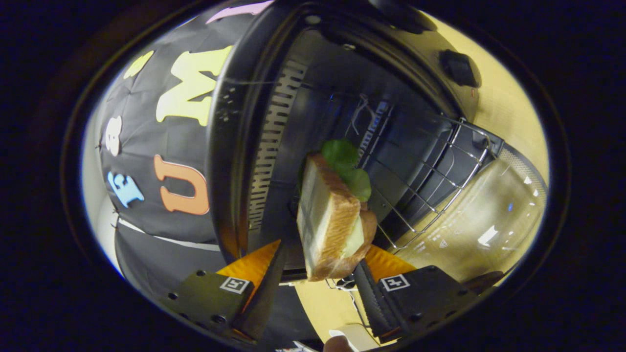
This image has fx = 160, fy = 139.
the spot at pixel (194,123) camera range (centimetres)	39.2
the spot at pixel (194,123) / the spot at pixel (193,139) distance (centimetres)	6.6
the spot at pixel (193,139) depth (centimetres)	41.6
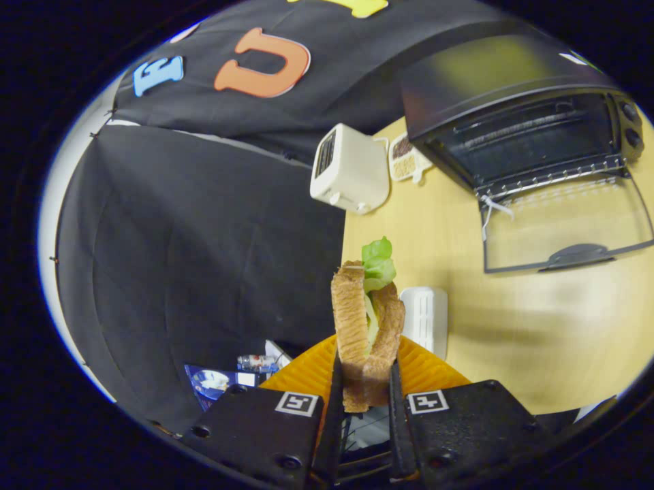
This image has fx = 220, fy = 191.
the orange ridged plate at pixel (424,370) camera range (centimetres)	8.0
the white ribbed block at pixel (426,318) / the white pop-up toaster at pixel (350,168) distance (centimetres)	37.3
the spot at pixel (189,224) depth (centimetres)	80.3
